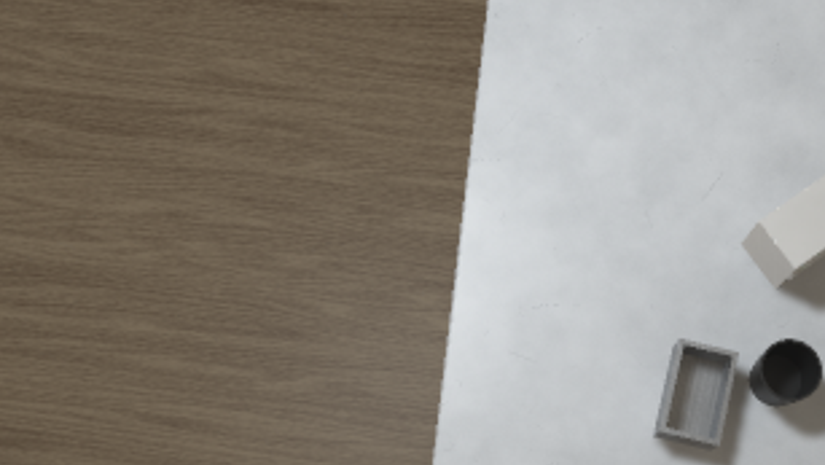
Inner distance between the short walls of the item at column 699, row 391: 2.5 inches
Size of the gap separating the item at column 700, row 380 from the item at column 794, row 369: 0.6 inches
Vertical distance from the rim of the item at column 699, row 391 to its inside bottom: 1.4 inches
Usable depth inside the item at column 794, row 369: 1.9 inches
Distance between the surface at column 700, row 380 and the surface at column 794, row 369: 2.9 inches
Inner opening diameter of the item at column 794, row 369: 1.6 inches
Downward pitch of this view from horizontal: 75°
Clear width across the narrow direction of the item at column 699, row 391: 1.5 inches
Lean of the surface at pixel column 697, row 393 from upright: 90°
